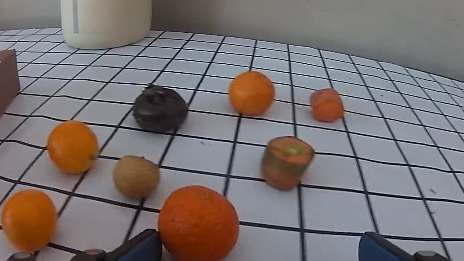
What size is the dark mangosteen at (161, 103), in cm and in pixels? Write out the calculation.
True size ≈ 3.5 cm
Opposite edges: (155, 132), (165, 87)
Apparent size = sqrt((165 - 155)^2 + (132 - 87)^2) = 46 px
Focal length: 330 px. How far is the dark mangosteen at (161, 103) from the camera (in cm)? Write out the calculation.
Distance = focal length * true size / apparent size = 330 * 3.5 / 46 = 25.1 cm
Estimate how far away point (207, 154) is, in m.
0.233
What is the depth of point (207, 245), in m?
0.129
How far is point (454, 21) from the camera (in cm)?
46.5
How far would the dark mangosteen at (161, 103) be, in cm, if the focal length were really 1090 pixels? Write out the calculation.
Distance = focal length * true size / apparent size = 1090 * 3.5 / 46 = 82.9 cm
